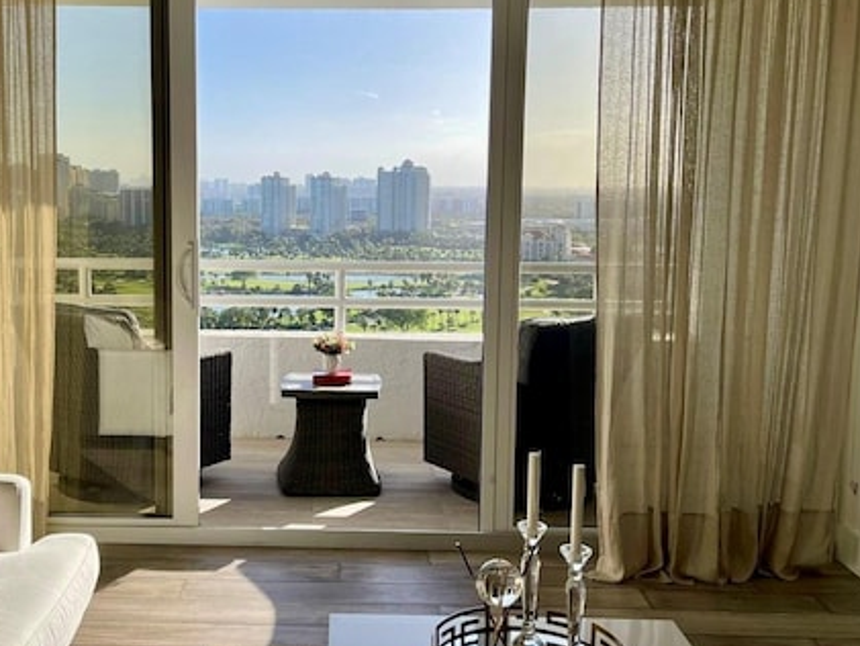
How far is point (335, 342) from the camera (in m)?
5.07
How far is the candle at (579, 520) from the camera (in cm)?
225.4
